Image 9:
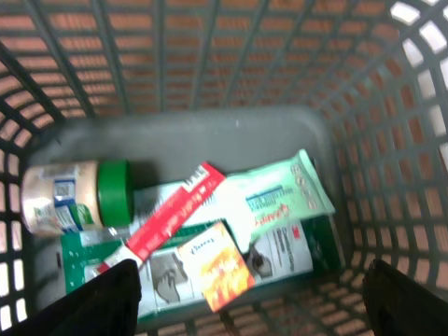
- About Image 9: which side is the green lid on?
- Left
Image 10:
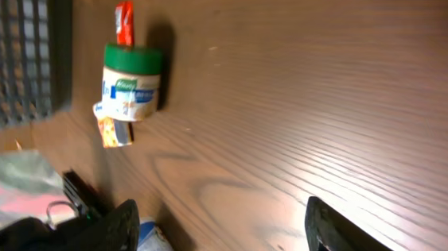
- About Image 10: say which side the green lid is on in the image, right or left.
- Left
